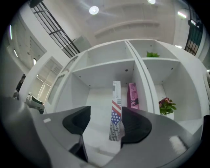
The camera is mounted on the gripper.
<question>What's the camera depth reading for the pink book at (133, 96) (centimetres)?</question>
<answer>18.5 cm</answer>
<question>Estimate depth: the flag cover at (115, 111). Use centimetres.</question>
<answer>16.9 cm</answer>
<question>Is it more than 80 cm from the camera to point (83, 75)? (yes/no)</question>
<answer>No</answer>
